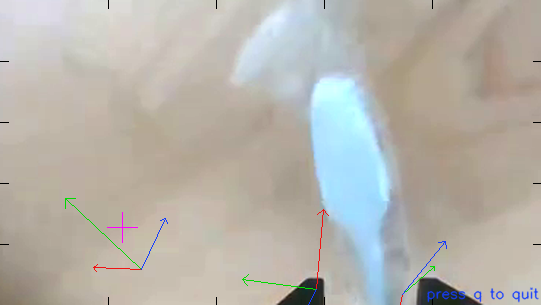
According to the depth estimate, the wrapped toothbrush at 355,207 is 0.113m from the camera.
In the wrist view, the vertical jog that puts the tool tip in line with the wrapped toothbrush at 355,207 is 0.018m up.
